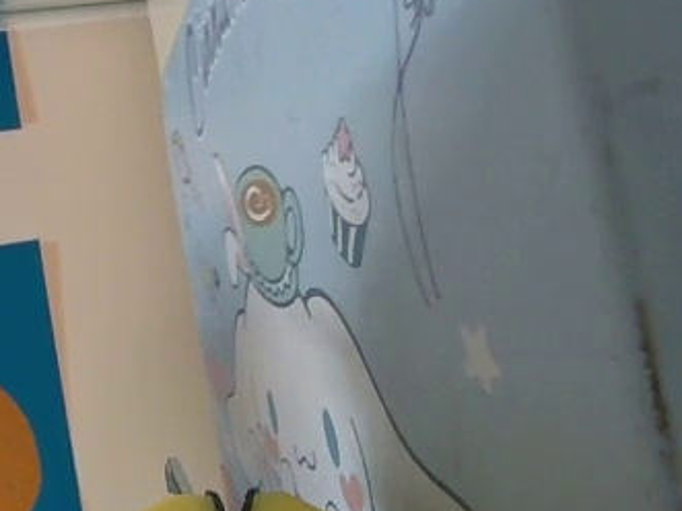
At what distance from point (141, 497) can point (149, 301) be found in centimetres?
18.0

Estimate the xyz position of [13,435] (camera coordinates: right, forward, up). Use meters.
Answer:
(-0.296, 0.701, -0.164)

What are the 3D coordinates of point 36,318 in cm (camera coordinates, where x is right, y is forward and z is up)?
(-28.1, 71.9, -5.8)

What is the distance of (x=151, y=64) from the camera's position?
77.5 cm

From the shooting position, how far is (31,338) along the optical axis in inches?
28.16

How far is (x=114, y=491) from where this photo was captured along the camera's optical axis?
72.2 centimetres

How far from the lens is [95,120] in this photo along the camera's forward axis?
75.4cm

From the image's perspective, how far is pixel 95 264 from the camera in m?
0.739

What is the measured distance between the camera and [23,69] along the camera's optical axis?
73.9cm

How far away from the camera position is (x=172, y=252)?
0.760 m

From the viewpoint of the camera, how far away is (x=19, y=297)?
0.716 metres

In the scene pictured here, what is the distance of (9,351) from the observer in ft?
2.324

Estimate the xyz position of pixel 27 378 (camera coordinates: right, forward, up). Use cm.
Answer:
(-28.6, 71.1, -11.2)
